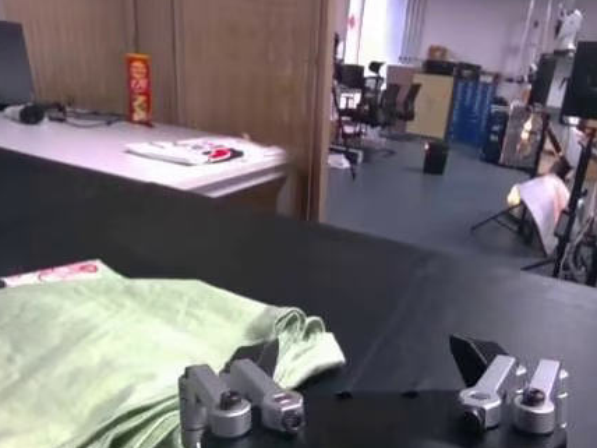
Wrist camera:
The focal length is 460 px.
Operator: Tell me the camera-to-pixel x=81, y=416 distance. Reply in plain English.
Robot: The depth of pixel x=81, y=416 is 25 centimetres.
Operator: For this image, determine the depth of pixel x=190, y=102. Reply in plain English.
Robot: Looking through the camera, pixel x=190, y=102 is about 164 centimetres away.
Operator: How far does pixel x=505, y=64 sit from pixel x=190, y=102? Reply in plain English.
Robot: Taking depth into account, pixel x=190, y=102 and pixel x=505, y=64 are 604 centimetres apart.
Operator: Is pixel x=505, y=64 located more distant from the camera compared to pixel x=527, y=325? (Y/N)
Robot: Y.
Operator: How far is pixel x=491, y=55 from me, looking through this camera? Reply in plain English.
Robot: From where the picture was taken, pixel x=491, y=55 is about 635 centimetres away.
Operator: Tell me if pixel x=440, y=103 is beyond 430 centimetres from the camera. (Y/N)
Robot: Y.
